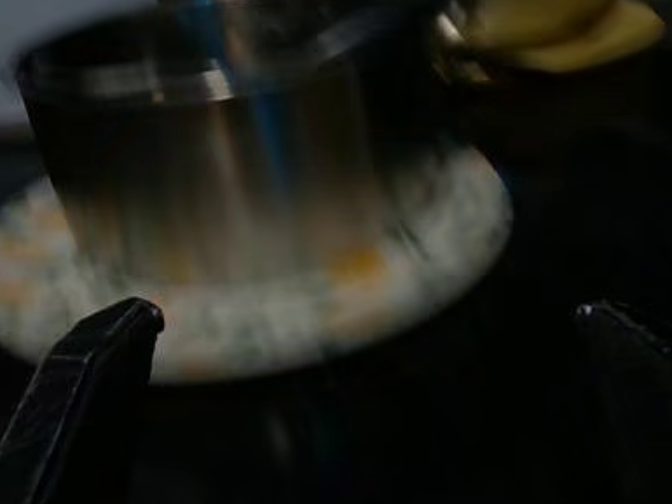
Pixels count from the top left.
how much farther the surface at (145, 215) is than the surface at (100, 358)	14.1 centimetres.
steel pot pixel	(222, 124)
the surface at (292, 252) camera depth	22.6 centimetres.
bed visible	No.
